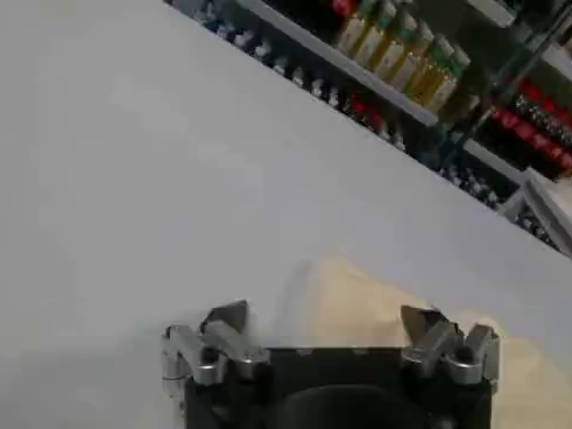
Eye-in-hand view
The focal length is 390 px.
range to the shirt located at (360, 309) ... 281 millimetres
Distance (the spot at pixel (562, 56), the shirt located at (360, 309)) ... 1331 millimetres
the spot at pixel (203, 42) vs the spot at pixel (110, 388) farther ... the spot at pixel (203, 42)
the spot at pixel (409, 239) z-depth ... 406 millimetres
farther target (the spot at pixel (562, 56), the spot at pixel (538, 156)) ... the spot at pixel (538, 156)
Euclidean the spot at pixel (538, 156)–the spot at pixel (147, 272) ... 1528 millimetres
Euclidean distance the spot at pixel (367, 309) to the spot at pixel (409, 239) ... 146 millimetres
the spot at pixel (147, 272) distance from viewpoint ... 215 millimetres
